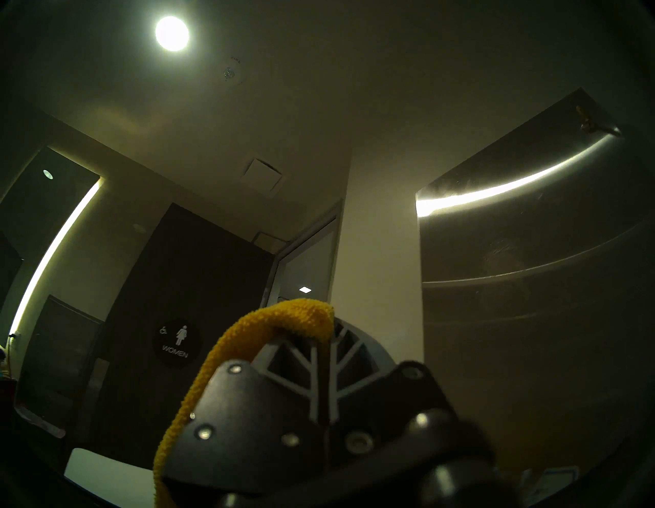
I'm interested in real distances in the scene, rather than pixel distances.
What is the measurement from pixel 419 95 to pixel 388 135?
145mm

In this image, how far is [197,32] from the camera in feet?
3.500

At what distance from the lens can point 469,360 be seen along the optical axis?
0.237 meters

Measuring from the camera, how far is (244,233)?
6.916ft

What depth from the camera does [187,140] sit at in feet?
5.403

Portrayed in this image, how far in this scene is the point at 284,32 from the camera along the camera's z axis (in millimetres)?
1038

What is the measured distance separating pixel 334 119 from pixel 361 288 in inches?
47.12

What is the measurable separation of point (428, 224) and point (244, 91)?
1428 mm

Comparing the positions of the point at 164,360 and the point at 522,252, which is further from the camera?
the point at 164,360

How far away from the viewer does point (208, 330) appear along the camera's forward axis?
1601mm

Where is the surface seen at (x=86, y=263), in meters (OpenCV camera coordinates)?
(-1.571, 0.081, 1.405)

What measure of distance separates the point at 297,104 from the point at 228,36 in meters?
0.498

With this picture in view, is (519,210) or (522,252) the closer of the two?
(522,252)

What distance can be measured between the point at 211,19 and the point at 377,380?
5.343 ft

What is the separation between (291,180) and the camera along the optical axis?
1.820 m

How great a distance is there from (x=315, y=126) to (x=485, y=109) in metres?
1.162

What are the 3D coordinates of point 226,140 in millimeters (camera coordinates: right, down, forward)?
(-657, -754, 1614)

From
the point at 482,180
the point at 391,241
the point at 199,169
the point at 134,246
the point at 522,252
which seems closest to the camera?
the point at 522,252

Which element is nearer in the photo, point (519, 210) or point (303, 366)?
point (303, 366)

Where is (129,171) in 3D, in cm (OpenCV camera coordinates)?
(-155.0, -64.2, 178.1)

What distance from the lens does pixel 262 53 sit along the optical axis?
1142 mm

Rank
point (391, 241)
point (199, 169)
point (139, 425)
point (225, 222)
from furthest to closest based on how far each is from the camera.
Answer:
point (225, 222), point (199, 169), point (139, 425), point (391, 241)

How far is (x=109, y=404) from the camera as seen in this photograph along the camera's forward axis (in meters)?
1.093
